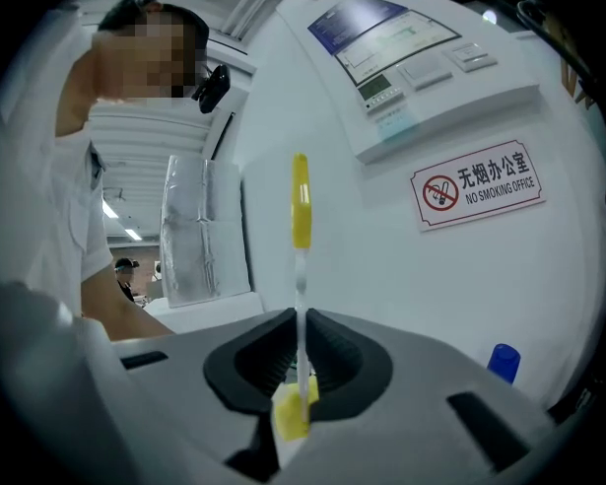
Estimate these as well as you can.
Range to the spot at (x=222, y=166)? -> 66.5 centimetres
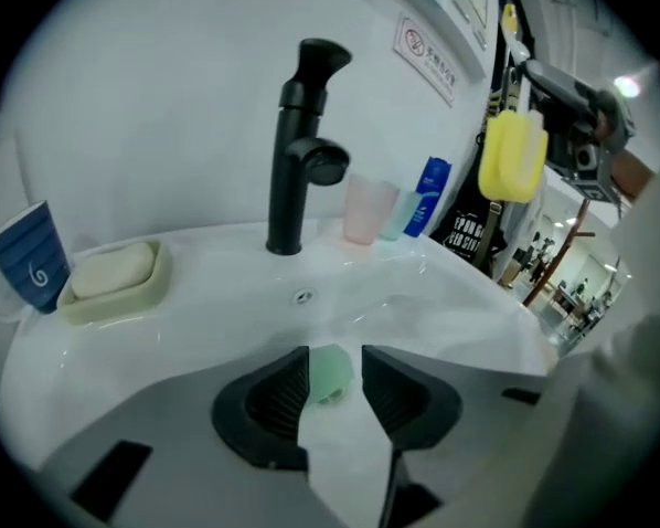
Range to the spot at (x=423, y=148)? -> 33.2 centimetres
